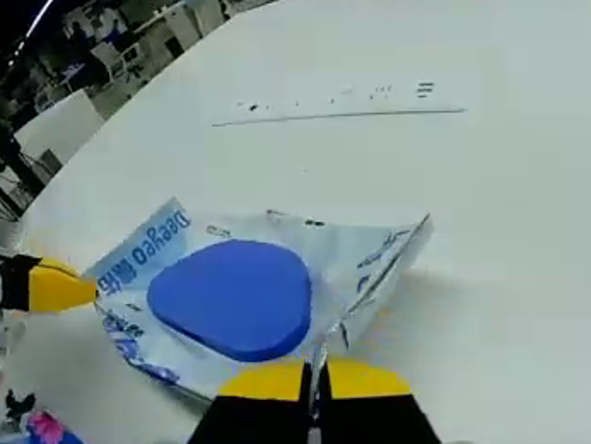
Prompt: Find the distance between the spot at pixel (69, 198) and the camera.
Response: 49.1 centimeters or so.

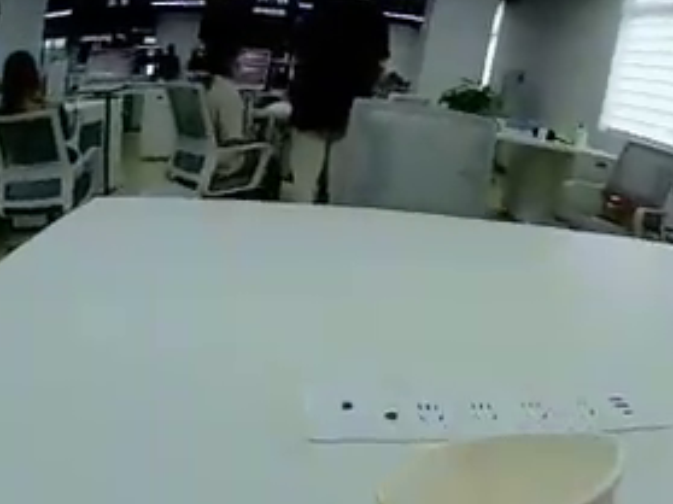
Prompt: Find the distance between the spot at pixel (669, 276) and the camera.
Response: 70.8 centimeters or so.

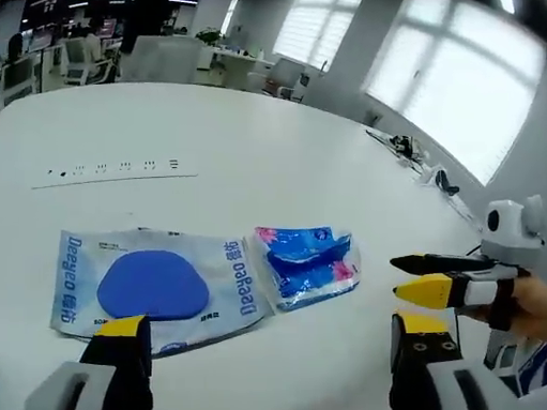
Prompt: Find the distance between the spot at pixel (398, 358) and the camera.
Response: 7.0 centimeters or so.

